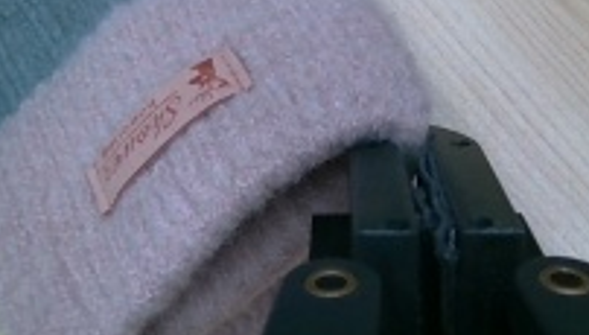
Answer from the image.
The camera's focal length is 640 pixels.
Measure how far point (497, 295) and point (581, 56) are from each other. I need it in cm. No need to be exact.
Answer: 13
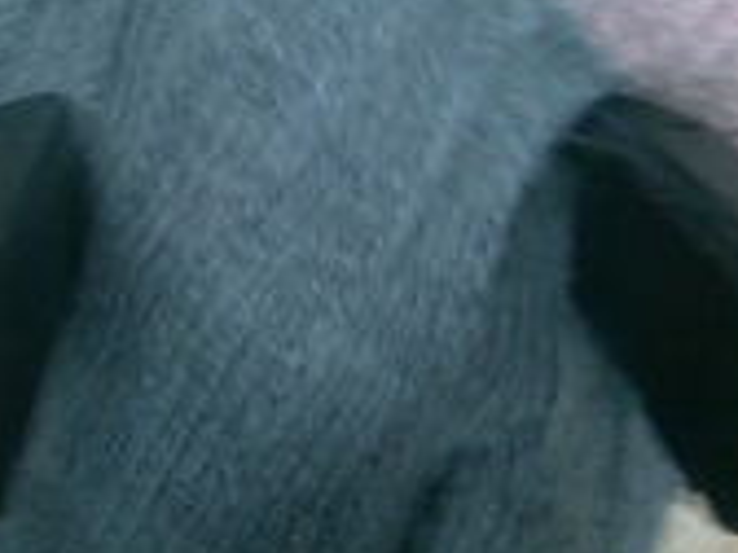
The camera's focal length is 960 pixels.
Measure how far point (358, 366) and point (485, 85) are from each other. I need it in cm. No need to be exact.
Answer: 3
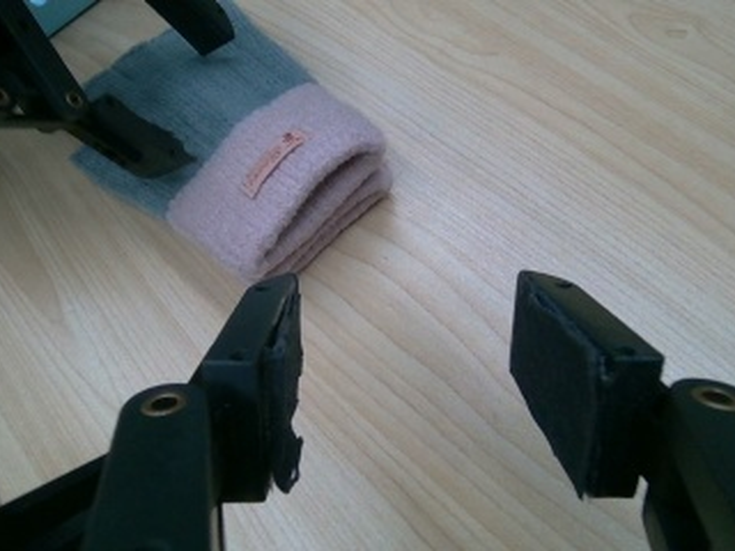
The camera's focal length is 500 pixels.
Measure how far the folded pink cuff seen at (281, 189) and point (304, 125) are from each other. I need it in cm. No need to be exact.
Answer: 3
